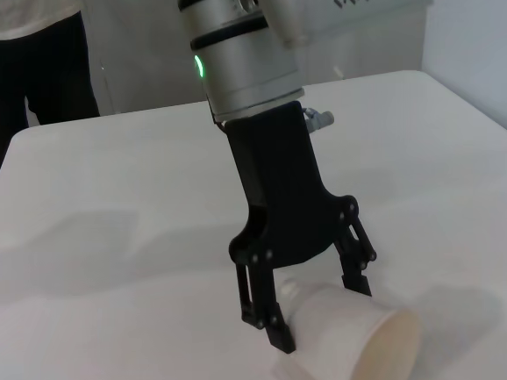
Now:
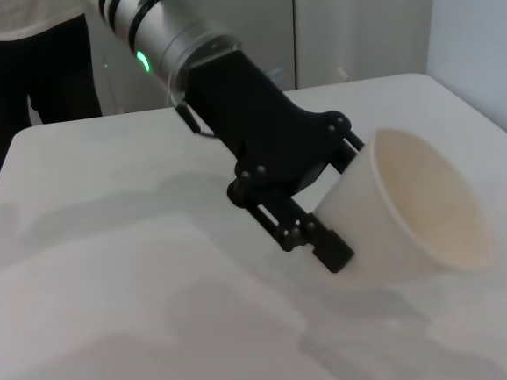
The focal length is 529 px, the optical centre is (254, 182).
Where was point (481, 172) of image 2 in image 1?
[478, 168]
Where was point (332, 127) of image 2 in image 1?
moved
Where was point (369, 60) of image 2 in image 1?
[366, 58]
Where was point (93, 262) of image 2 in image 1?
[94, 262]
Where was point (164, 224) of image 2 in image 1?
[164, 223]
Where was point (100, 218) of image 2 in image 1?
[100, 219]
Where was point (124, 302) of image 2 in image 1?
[125, 301]
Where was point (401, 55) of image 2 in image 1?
[397, 53]
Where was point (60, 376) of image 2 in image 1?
[63, 376]
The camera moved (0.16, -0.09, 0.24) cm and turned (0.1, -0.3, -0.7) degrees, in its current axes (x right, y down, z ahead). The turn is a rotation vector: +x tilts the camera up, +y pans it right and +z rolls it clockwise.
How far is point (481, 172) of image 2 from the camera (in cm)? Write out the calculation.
Match in image 1: (478, 168)
Lens distortion: small
With the camera's turn undone = (478, 168) rotated by (-0.1, 0.3, 0.7) degrees = (481, 172)
Parallax in x = 481 - 481 = 0 px, too small to triangulate
Estimated depth ≈ 59.2 cm
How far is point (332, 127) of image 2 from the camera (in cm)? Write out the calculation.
Match in image 1: it moved, so can't triangulate
Estimated depth ≈ 32.4 cm
